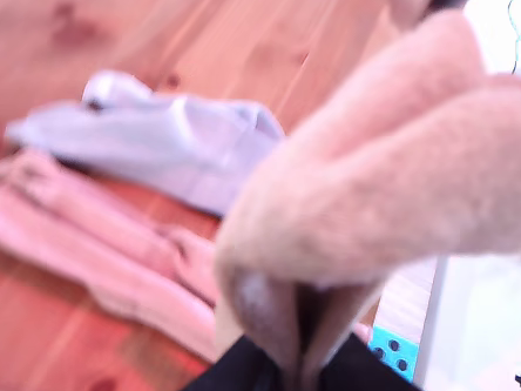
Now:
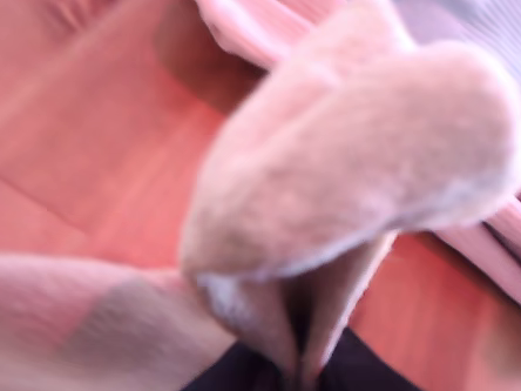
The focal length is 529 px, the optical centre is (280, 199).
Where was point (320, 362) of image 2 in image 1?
moved
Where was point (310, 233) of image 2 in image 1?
moved
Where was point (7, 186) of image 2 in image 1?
out of view
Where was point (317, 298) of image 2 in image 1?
on the gripper
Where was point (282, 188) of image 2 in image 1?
moved
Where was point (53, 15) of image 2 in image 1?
out of view
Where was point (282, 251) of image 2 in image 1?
moved
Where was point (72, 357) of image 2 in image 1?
out of view
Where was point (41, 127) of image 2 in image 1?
out of view
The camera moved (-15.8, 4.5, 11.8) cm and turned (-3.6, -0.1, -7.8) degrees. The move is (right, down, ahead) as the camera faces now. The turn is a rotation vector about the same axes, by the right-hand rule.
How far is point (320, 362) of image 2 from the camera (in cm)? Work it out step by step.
Same point in image 1: it moved, so can't triangulate
Depth by eye ≈ 9.7 cm
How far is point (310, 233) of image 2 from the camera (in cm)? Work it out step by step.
Same point in image 1: it moved, so can't triangulate
Depth by eye ≈ 7.5 cm
